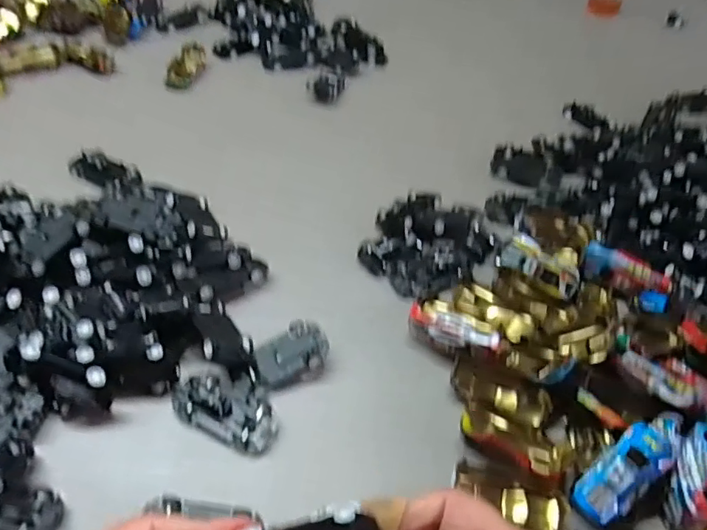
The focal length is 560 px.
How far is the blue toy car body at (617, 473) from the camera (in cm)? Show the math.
Edge pixels: (673, 421), (582, 516)
True size ~ 7.5 cm
Size in the image = sqrt((673 - 582)**2 + (516 - 421)**2) = 132 px
Depth = focal length * true size / size in the image = 560 * 7.5 / 132 = 31.8 cm
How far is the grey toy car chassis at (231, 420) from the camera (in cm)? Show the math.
Edge pixels: (176, 383), (277, 436)
True size ~ 6.9 cm
Size in the image = sqrt((277 - 176)**2 + (436 - 383)**2) = 114 px
Depth = focal length * true size / size in the image = 560 * 6.9 / 114 = 33.9 cm
